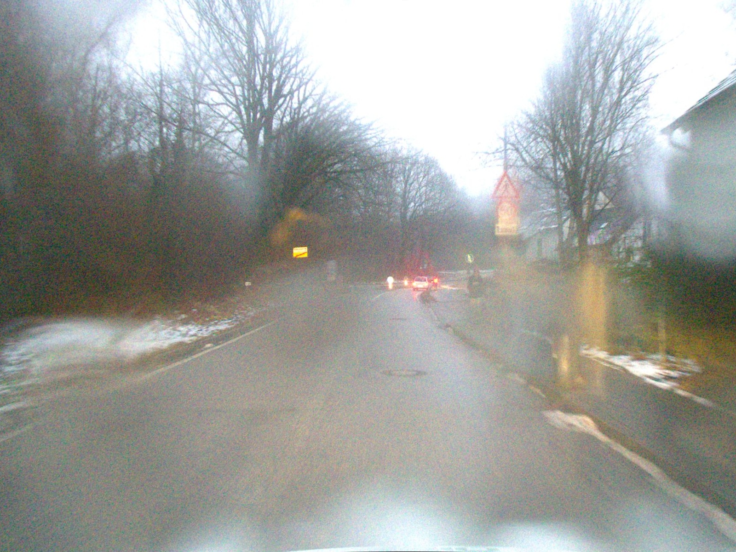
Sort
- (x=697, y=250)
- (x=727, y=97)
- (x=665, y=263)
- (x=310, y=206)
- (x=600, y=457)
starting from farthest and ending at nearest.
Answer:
(x=310, y=206)
(x=727, y=97)
(x=665, y=263)
(x=697, y=250)
(x=600, y=457)

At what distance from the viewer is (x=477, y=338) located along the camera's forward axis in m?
17.2

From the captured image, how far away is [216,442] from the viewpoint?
7.18 metres

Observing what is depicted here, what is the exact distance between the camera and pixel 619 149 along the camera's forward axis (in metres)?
23.9

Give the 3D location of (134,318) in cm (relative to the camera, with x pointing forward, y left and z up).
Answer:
(2091, 646, -111)

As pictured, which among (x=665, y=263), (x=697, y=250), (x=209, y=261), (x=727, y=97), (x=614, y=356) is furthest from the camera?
(x=209, y=261)

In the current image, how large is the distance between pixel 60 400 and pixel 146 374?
264 centimetres

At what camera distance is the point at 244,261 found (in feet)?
146

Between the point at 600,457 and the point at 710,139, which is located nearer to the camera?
the point at 600,457

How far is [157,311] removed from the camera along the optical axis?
2361 centimetres

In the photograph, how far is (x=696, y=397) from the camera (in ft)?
28.0

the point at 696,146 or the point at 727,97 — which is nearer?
the point at 727,97

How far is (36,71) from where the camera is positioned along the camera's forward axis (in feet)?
38.8

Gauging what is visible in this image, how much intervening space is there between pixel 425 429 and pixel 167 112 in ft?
61.4

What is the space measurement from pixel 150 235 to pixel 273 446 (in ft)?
49.6

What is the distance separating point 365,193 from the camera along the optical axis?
42307 mm

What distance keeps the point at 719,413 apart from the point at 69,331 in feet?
47.1

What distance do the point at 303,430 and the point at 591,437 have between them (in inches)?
115

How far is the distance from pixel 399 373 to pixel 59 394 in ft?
16.5

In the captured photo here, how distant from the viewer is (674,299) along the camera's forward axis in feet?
28.8

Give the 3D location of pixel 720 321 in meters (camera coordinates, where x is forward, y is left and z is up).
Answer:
(8.01, -3.88, -0.48)

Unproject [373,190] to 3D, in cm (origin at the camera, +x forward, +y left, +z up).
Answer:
(4491, -32, 494)
